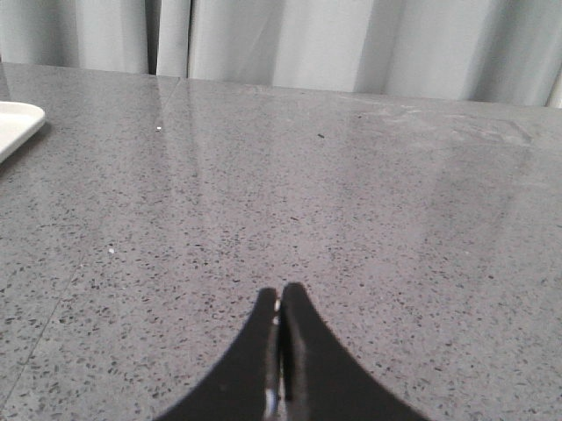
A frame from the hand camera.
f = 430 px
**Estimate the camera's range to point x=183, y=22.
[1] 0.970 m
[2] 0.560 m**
[2]

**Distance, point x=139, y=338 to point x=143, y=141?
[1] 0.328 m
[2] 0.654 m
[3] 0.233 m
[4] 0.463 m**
[3]

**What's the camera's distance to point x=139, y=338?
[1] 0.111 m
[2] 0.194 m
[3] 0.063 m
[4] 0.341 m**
[2]

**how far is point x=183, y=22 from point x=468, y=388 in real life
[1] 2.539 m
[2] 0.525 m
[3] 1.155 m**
[2]

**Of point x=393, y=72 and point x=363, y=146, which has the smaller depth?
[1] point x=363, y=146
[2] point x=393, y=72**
[1]

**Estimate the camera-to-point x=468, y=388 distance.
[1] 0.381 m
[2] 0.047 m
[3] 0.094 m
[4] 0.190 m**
[4]

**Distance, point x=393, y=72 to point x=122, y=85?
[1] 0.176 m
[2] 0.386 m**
[2]

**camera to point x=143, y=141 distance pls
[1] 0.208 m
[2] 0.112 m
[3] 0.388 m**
[3]

